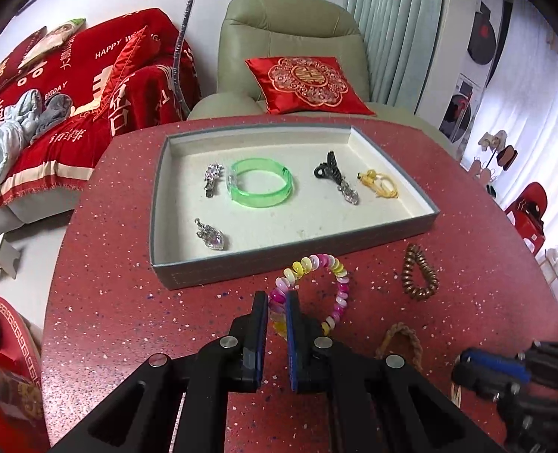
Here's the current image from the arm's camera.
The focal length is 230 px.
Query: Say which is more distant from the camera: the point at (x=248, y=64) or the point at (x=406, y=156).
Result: The more distant is the point at (x=248, y=64).
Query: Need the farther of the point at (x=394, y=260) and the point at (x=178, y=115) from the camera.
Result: the point at (x=178, y=115)
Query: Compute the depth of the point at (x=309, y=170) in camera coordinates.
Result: 0.29 metres, roughly.
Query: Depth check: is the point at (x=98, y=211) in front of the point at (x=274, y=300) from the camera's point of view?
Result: no
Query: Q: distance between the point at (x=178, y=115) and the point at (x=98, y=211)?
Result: The distance is about 0.53 metres.
